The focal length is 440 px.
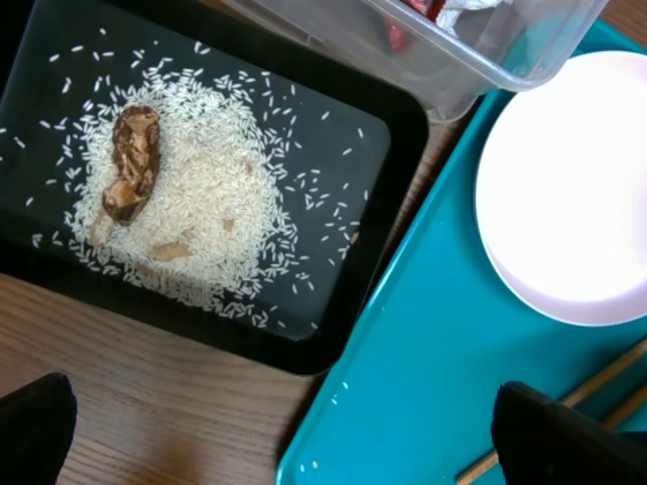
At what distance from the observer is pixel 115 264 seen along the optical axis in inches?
11.05

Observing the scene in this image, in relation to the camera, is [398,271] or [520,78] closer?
[520,78]

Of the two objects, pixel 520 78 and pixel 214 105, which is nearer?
pixel 520 78

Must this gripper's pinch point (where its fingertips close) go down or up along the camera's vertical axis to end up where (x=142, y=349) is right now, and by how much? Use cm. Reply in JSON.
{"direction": "down", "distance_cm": 4.1}

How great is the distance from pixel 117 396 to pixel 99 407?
1.5cm

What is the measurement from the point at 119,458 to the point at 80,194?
0.617 feet

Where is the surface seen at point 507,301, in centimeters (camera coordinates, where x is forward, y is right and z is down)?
(33.3, 13.4, 4.3)

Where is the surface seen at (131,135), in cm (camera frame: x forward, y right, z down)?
(25.1, -11.4, -6.4)

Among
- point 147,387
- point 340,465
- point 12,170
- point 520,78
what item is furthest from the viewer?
point 340,465

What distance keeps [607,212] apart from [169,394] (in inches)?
13.43

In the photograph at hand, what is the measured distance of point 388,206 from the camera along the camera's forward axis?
0.286 meters

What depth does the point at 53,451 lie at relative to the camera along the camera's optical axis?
0.272 ft

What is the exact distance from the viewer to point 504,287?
0.332 metres

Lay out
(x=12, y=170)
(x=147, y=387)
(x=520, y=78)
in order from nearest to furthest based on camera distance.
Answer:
(x=520, y=78)
(x=12, y=170)
(x=147, y=387)

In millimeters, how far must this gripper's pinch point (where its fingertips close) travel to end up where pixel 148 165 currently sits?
205

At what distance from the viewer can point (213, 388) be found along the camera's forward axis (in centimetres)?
30.5

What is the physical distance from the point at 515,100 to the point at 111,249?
283 mm

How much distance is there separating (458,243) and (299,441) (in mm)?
181

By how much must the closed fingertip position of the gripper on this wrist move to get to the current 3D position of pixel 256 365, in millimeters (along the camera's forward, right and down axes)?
(214, -39, 54)

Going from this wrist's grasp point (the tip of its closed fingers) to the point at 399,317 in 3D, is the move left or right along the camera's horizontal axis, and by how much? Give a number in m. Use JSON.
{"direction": "right", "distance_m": 0.063}

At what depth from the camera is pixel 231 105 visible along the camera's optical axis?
0.284 m

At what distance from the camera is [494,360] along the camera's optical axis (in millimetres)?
336

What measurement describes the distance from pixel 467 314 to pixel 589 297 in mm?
93

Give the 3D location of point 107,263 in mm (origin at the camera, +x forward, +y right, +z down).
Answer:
(280, -144, 14)

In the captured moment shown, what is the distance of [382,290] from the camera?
31.4cm

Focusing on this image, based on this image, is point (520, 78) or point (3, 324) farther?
point (3, 324)

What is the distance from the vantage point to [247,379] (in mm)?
308
